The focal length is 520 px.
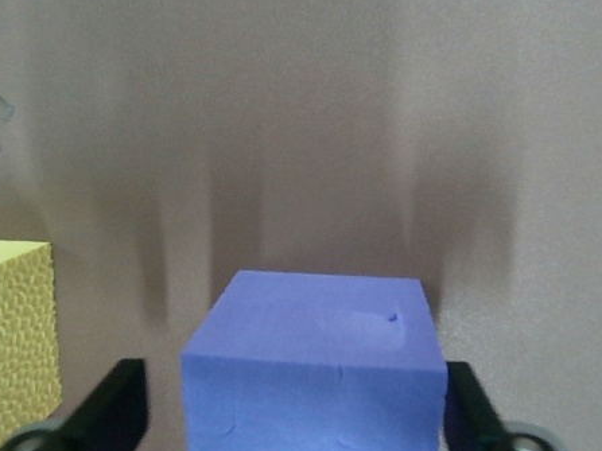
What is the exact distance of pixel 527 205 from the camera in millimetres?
159

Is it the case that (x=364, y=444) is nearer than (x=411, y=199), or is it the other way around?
(x=364, y=444)

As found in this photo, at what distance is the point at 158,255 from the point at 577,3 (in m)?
0.153

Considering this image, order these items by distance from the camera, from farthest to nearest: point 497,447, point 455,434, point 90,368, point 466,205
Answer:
point 90,368, point 466,205, point 455,434, point 497,447

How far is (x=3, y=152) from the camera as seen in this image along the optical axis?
17.7 centimetres

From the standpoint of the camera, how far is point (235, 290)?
156mm

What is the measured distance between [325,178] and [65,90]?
0.089 meters

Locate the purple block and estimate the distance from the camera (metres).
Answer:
[313, 399], 0.114 metres

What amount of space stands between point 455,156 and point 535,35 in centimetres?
4.2

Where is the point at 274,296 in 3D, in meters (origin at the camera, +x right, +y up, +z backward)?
(-0.008, -0.020, -0.151)

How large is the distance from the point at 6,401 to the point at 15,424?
1.0 cm

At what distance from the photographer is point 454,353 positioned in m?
0.173

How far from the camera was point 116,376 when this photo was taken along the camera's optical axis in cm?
14.3

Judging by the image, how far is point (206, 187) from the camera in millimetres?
171

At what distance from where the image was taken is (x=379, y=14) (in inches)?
5.99

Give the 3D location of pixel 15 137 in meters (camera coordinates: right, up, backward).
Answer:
(-0.095, 0.029, -0.176)

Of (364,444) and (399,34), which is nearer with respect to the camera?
(364,444)

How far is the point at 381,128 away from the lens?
160 millimetres
